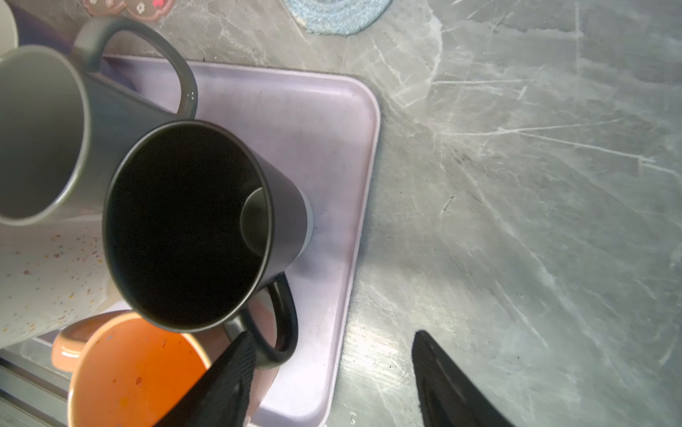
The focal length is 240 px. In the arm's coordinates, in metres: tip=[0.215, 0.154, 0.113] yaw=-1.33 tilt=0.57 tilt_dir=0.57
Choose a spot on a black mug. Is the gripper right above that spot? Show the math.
Black mug: pixel (240, 214)
Going straight down, the gripper lands at: (356, 281)
Offset right in the image ~ -0.097 m
Offset up in the image ~ 0.051 m
Image right, in the arm's axes = (cos(yaw), sin(yaw)) = (cos(-1.33), sin(-1.33)) = (0.238, -0.971)
Image up, in the arm's axes = (-sin(yaw), cos(yaw)) = (0.971, 0.238)
Move = offset right * image right + offset up * image up = -0.097 * (0.238, -0.971) + 0.051 * (0.971, 0.238) = (0.026, 0.106) m
Goal = tip + move = (0.215, 0.154) + (0.026, 0.106) = (0.241, 0.260) m
Length of the move = sqrt(0.026**2 + 0.106**2) = 0.109 m
Lined up (within 0.02 m)? 0.109 >= 0.02, so no
